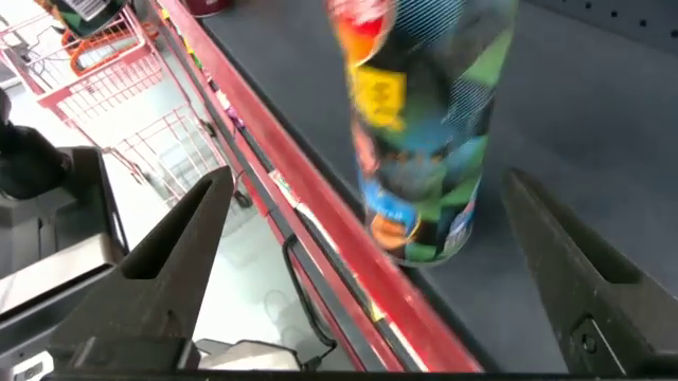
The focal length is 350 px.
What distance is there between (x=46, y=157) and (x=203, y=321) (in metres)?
0.90

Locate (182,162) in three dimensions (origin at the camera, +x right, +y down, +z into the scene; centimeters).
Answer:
(-75.0, -14.2, 167.2)

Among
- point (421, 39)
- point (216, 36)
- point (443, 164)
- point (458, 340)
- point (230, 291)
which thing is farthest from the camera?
point (230, 291)

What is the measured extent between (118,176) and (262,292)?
105.9 centimetres

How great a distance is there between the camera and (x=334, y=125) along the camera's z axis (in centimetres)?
30.2

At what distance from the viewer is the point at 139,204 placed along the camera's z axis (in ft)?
5.23

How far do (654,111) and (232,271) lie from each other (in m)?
1.29

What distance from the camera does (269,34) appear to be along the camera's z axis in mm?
422

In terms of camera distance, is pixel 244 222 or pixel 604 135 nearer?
pixel 604 135

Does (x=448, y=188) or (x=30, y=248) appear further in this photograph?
(x=30, y=248)

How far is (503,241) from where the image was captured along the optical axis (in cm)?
21.2

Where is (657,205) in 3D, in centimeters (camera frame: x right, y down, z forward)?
(19.3, 0.8, 21.1)

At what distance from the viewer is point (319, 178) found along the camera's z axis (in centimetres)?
26.6

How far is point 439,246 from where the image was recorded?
18.3cm

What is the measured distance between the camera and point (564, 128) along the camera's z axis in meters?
0.26

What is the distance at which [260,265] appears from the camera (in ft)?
4.29

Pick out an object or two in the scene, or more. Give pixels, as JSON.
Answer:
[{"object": "red wire cart", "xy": [94, 74]}]

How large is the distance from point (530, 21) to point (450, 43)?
32.2cm
